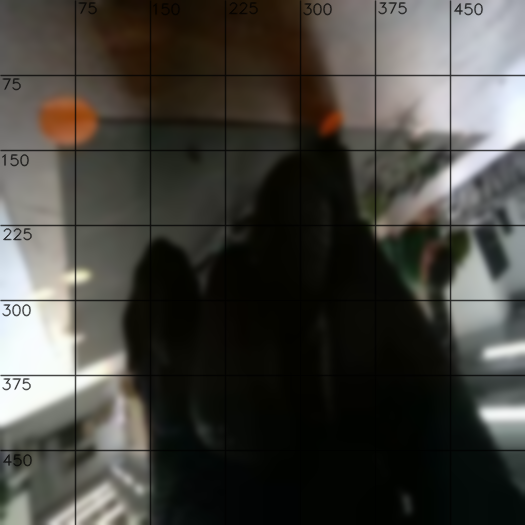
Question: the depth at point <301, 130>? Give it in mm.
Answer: 128mm

